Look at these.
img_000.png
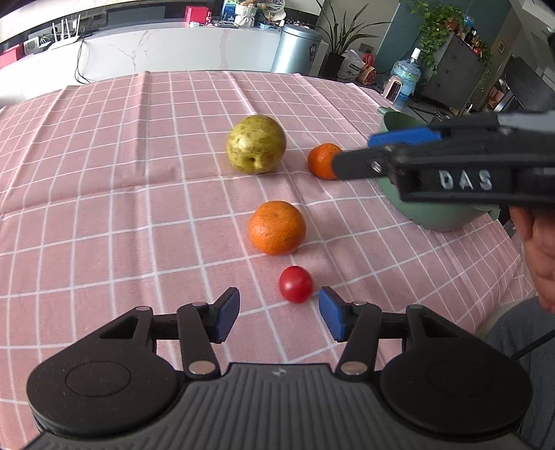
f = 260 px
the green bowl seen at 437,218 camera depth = 0.266 m
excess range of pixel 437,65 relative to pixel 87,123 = 1.593 m
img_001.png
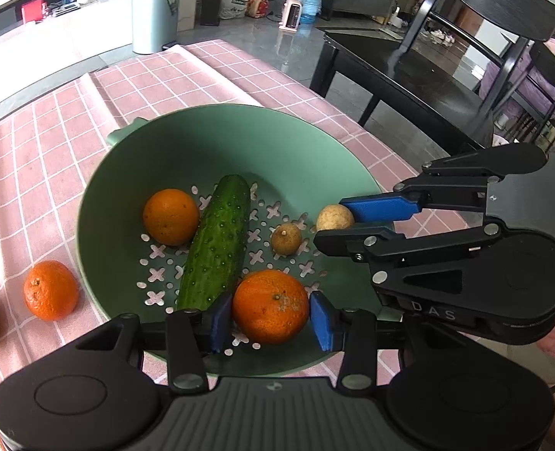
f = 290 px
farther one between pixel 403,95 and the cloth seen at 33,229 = Pixel 403,95
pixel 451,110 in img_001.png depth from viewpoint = 0.473 m
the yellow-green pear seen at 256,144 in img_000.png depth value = 0.238 m
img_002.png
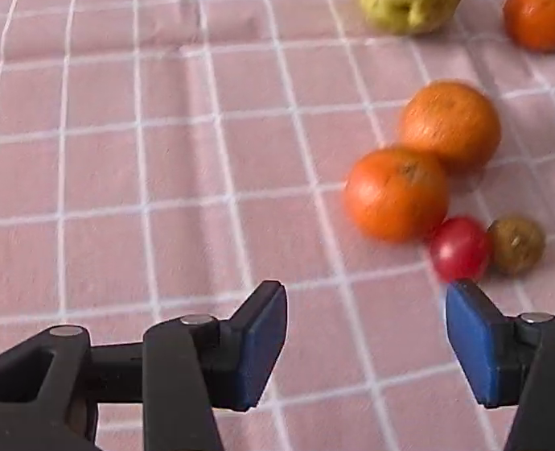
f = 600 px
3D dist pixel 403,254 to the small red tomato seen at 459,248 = 0.029 m
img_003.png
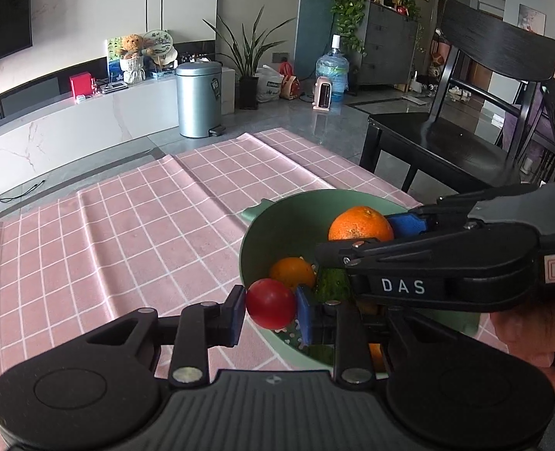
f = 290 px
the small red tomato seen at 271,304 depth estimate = 0.133 m
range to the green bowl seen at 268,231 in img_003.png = 0.265 m
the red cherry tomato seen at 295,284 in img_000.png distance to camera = 0.195 m
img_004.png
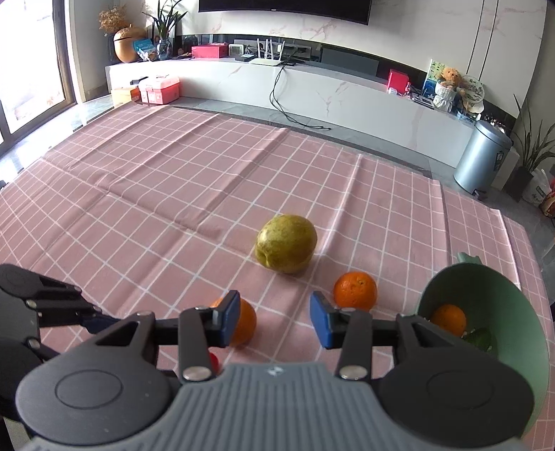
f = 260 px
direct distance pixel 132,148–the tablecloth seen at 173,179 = 0.175 m
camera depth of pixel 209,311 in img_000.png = 0.103 m
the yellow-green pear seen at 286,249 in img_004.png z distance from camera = 0.262 m
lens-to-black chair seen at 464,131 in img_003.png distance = 0.768 m
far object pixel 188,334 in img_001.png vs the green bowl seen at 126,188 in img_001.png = The green bowl seen at 126,188 in img_001.png
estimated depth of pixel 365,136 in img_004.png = 1.548 m
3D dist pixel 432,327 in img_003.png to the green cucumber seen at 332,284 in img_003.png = 0.176 m
